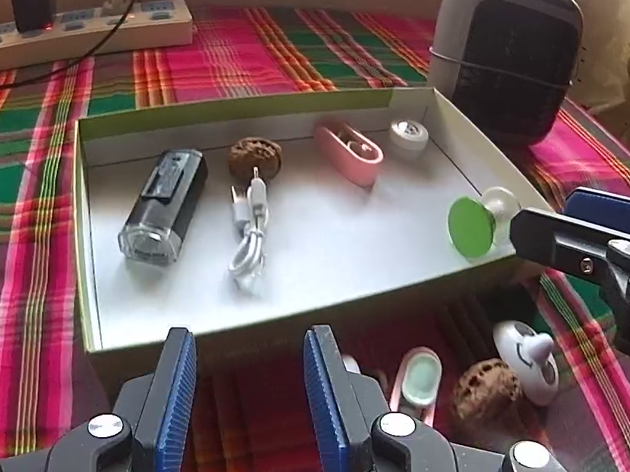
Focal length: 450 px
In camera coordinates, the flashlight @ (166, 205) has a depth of 21 cm.
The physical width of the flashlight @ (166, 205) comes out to 3 cm.
